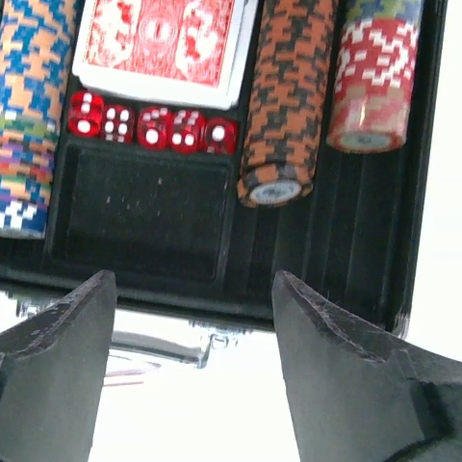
the red die at (86, 110) forward offset from the gripper tips along the gripper's axis: 12 cm.
sideways alignment to the red die at (86, 110): Left by 6 cm.
